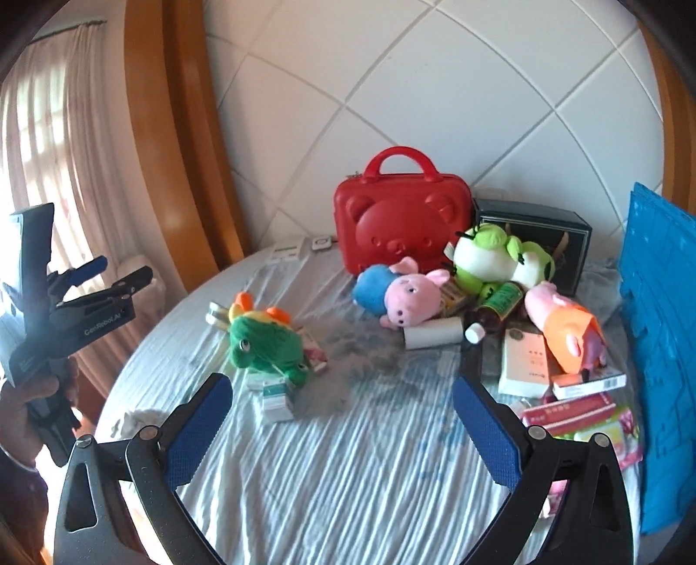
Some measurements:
**Hey, which is nearer the camera, the brown bottle located at <496, 308> or the red bear-faced case located at <400, 226>?**
The brown bottle

**What's the distance between the striped cloth located at <348, 478> and the dark box located at <535, 234> in centimeters? Write numbers in words.**
Fifty-four centimetres

**Find the depth of the green frog plush located at <496, 257>. (Unit: centimeters) Write numbers in words.**
Forty-one centimetres

**What depth does the camera see the cardboard tube located at <435, 334> at in centimeters? Write numbers in words.**
Forty-two centimetres

